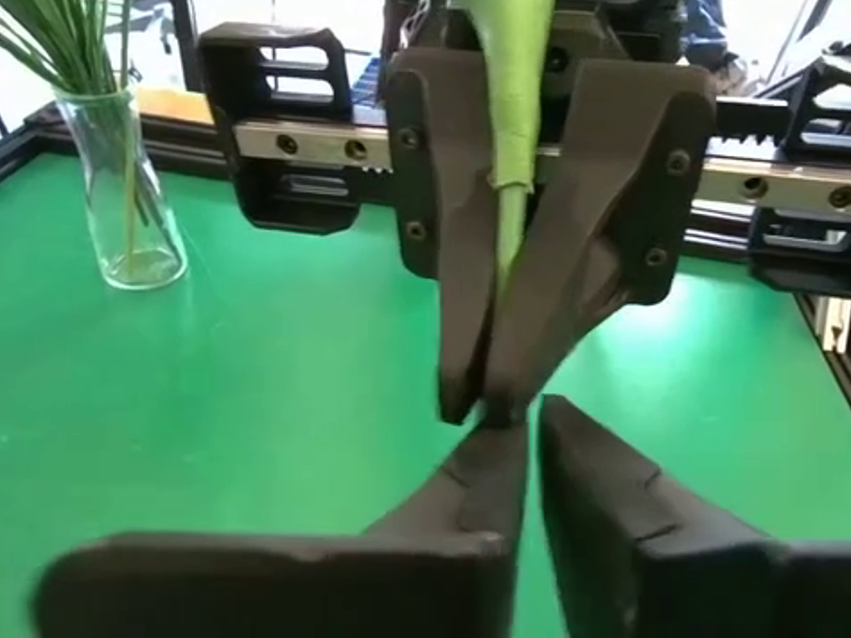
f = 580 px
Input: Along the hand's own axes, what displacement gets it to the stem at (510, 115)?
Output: 0.4 cm to the left, 5.4 cm up, 1.2 cm forward
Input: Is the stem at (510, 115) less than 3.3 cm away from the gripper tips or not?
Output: nope
